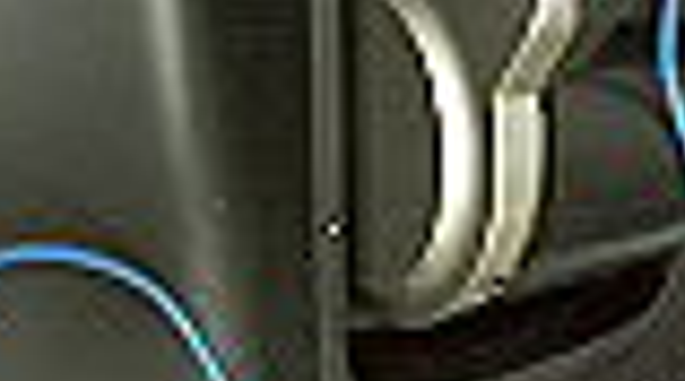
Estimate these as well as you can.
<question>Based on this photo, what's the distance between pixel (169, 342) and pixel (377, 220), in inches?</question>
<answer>3.1 in.</answer>
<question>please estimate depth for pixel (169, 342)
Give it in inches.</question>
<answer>10.2 in.</answer>
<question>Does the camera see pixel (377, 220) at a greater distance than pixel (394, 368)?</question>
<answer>No.</answer>
